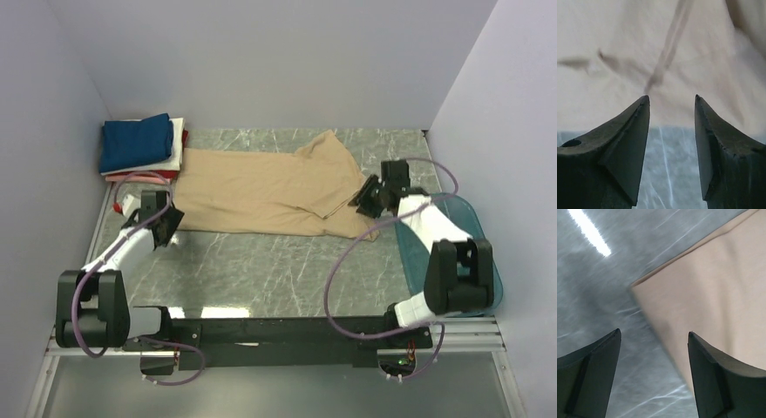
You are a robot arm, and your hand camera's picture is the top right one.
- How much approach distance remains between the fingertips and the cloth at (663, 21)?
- Approximately 10.4 cm.
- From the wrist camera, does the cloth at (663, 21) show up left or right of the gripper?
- Left.
